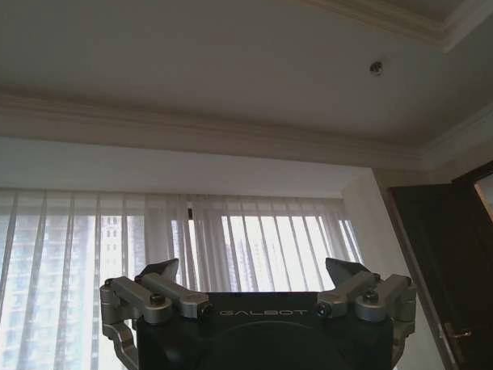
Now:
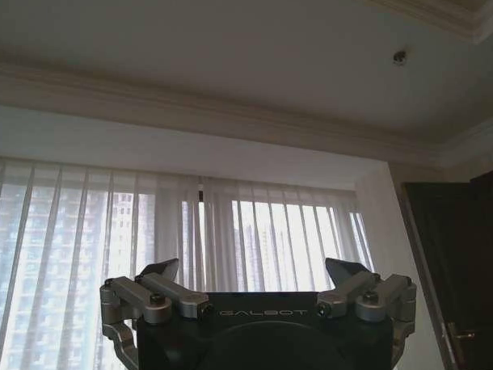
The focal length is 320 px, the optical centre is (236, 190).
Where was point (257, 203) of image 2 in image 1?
[247, 217]
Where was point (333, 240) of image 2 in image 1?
[324, 248]
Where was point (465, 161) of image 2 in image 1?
[445, 163]
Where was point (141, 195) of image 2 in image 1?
[129, 217]
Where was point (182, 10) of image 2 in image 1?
[163, 31]
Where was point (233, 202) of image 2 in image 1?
[223, 217]
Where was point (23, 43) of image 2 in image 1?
[3, 70]
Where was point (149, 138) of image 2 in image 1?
[135, 159]
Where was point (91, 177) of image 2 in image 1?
[77, 202]
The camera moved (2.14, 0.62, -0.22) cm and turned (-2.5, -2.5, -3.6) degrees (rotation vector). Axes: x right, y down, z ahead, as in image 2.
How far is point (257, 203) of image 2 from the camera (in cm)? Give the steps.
Match in image 1: (247, 217)
Lens distortion: small
Corrected for the turn = (247, 217) rotated by (2.5, 2.5, 3.6) degrees = (260, 204)
Parallax in x = 260 - 257 = 3 px, too small to triangulate
Depth ≈ 304.6 cm
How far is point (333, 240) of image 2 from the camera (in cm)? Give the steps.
Match in image 1: (324, 248)
Lens distortion: small
Corrected for the turn = (324, 248) rotated by (2.5, 2.5, 3.6) degrees = (335, 240)
Parallax in x = 335 - 333 = 2 px, too small to triangulate
Depth ≈ 320.0 cm
